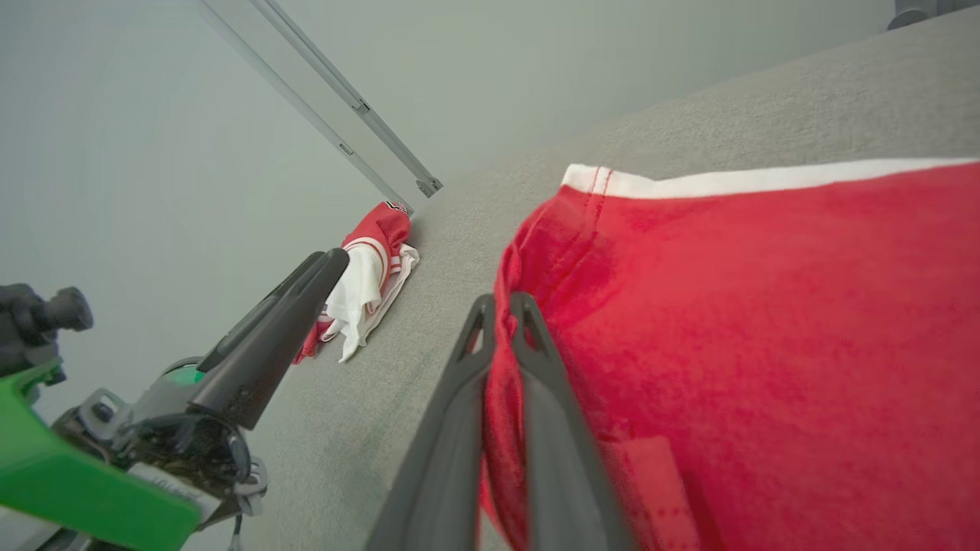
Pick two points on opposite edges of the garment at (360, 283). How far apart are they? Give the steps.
True size ≈ 17.9 cm
Opposite edges: (326, 341), (406, 208)
Apparent size = √((406 - 326)² + (341 - 208)²) = 155 px
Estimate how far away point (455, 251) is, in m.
0.363
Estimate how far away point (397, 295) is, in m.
0.379
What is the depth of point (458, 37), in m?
0.694
